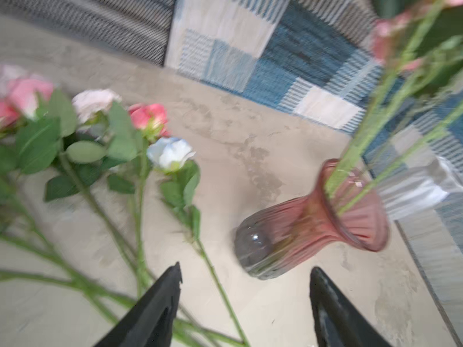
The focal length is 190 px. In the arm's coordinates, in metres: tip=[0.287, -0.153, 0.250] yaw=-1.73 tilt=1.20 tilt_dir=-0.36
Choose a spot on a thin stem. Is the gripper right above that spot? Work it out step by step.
Thin stem: at (199, 243)
Spot straight below the gripper: (162, 317)
Error right in the image: about 0.033 m
Error up in the image: about 0.092 m
Image right, in the arm's axes = (cos(yaw), sin(yaw)) = (cos(-1.73), sin(-1.73)) = (-0.159, -0.987)
Image up, in the arm's axes = (-sin(yaw), cos(yaw)) = (0.987, -0.159)
Move = error right * image right + error up * image up = 0.033 * (-0.159, -0.987) + 0.092 * (0.987, -0.159) = (0.086, -0.047) m
New position = tip + move = (0.287, -0.153) + (0.086, -0.047) = (0.373, -0.200) m
Length of the move = sqrt(0.086^2 + (-0.047)^2) = 0.098 m
Lined up (within 0.02 m)? 0.098 >= 0.02, so no
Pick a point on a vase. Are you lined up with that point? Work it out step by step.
Vase: at (284, 234)
Spot straight below the gripper: (162, 317)
Error right in the image: about 0.119 m
Error up in the image: about 0.081 m
Image right, in the arm's axes = (cos(yaw), sin(yaw)) = (cos(-1.73), sin(-1.73)) = (-0.159, -0.987)
Image up, in the arm's axes = (-sin(yaw), cos(yaw)) = (0.987, -0.159)
Move = error right * image right + error up * image up = 0.119 * (-0.159, -0.987) + 0.081 * (0.987, -0.159) = (0.061, -0.130) m
New position = tip + move = (0.287, -0.153) + (0.061, -0.130) = (0.348, -0.283) m
Length of the move = sqrt(0.061^2 + (-0.130)^2) = 0.144 m
Lined up (within 0.02 m)? 0.144 >= 0.02, so no
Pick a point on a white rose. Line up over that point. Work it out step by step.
White rose: at (168, 153)
Spot straight below the gripper: (162, 317)
Error right in the image: about -0.051 m, after correcting for the viewing angle (in raw pixels, the point is right of the landing spot)
Error up in the image: about 0.202 m
Image right, in the arm's axes = (cos(yaw), sin(yaw)) = (cos(-1.73), sin(-1.73)) = (-0.159, -0.987)
Image up, in the arm's axes = (-sin(yaw), cos(yaw)) = (0.987, -0.159)
Move = error right * image right + error up * image up = -0.051 * (-0.159, -0.987) + 0.202 * (0.987, -0.159) = (0.207, 0.018) m
New position = tip + move = (0.287, -0.153) + (0.207, 0.018) = (0.494, -0.135) m
Length of the move = sqrt(0.207^2 + 0.018^2) = 0.208 m
Already lined up (within 0.02 m)? 0.208 >= 0.02, so no
